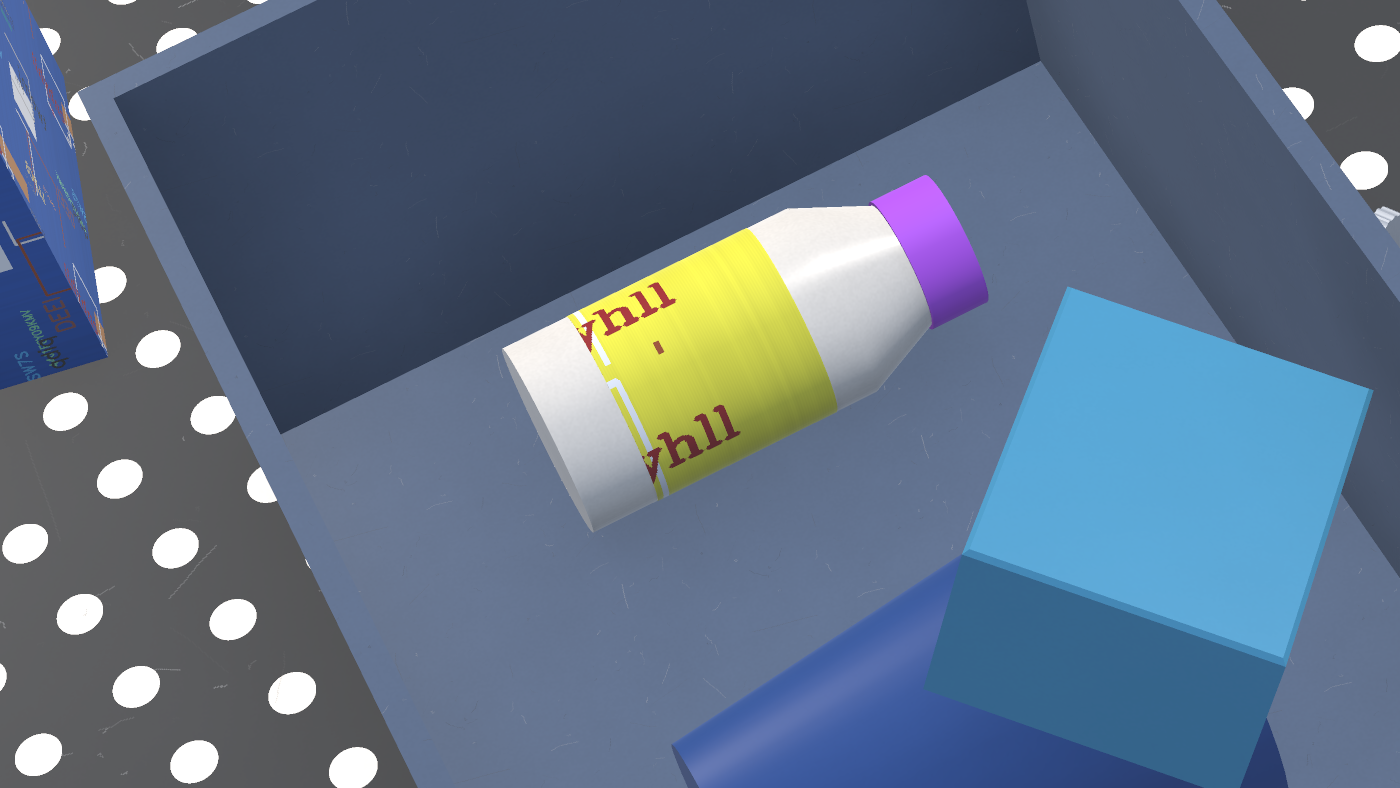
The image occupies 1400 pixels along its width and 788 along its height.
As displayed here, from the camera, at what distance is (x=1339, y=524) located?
3.042 feet

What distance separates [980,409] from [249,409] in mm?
181

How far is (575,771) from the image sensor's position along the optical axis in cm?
93.1

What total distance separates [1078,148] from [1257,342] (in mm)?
80

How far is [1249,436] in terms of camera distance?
31.83 inches

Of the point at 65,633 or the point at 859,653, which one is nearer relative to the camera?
the point at 859,653

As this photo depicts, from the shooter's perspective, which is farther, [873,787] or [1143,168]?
[1143,168]

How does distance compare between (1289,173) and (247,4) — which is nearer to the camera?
(1289,173)

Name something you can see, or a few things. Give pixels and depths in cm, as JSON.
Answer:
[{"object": "bottle", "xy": [740, 345], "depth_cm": 93.8}]

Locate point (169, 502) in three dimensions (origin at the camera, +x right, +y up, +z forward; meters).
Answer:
(-0.116, -0.024, 0.999)

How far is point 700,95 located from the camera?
0.98 m

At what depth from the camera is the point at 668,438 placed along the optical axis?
0.94m

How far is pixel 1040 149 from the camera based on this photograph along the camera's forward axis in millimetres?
1001

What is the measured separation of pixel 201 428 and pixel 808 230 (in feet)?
0.50

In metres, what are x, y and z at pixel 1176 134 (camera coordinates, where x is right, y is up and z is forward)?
(0.096, 0.052, 0.920)

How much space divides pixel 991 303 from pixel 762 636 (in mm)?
93

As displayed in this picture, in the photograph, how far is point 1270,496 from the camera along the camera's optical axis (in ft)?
2.62

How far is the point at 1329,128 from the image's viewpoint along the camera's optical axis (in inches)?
39.02
